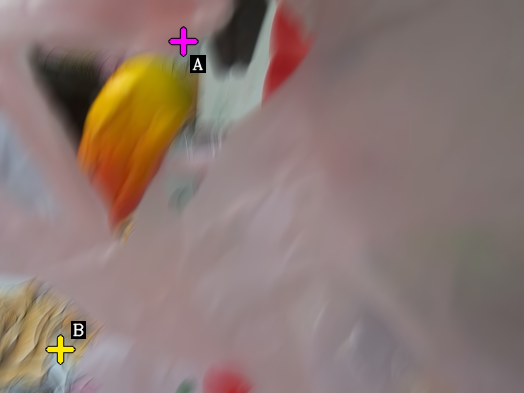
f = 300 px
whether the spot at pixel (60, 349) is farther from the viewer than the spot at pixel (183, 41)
yes

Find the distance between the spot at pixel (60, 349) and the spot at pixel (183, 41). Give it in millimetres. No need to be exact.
620

